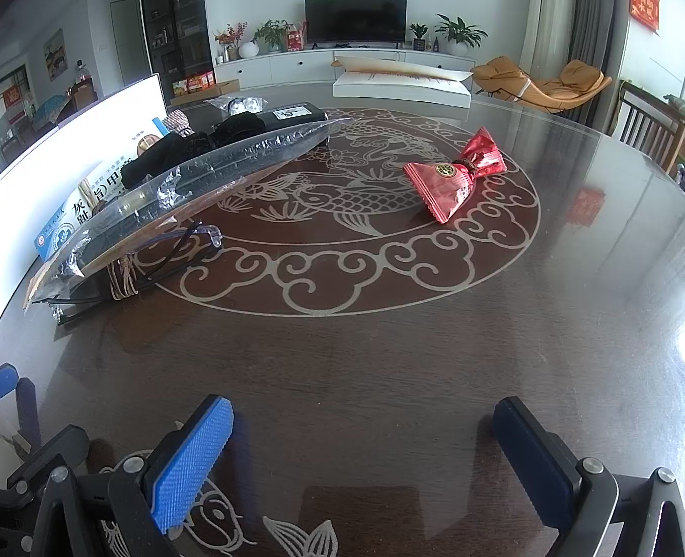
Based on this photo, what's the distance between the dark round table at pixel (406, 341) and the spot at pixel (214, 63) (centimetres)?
338.4 cm.
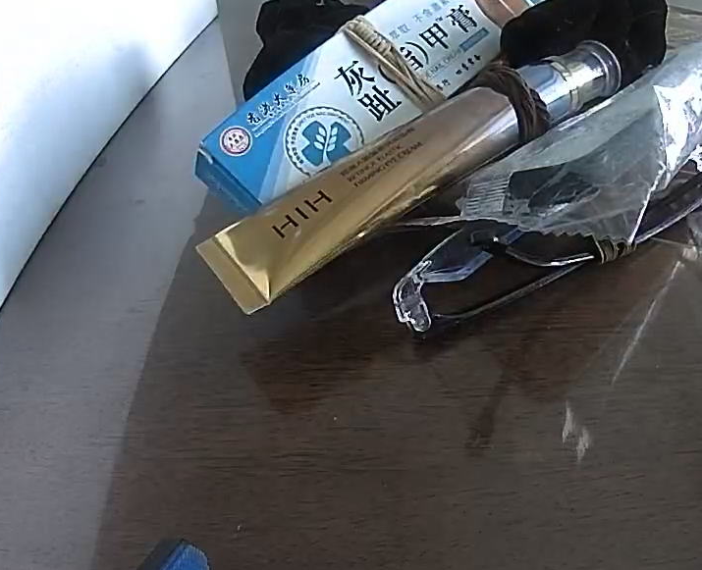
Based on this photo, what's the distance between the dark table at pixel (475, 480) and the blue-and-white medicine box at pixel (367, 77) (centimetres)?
12.7 cm.
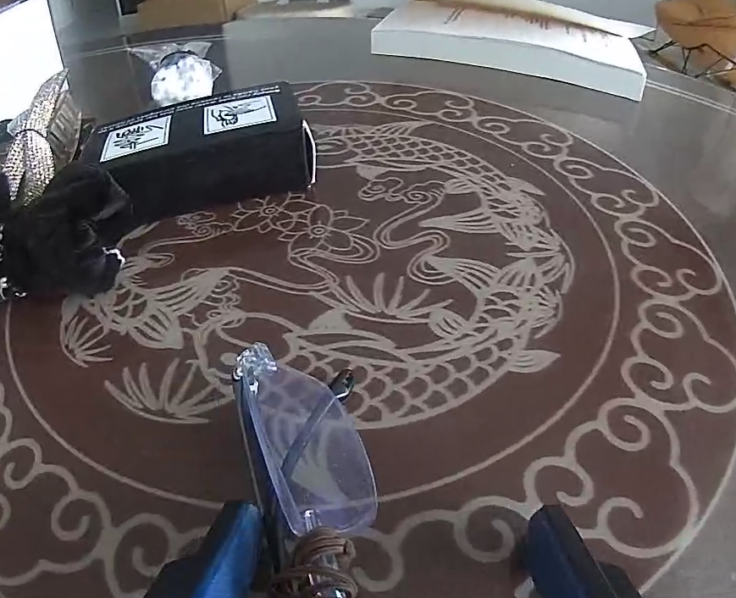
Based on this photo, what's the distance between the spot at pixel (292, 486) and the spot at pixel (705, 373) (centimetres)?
14.2 cm.
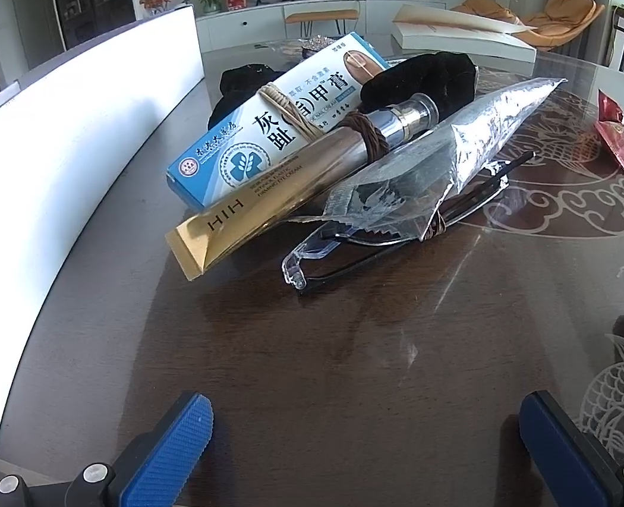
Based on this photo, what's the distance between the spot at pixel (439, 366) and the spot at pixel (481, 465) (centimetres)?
3.9 cm.
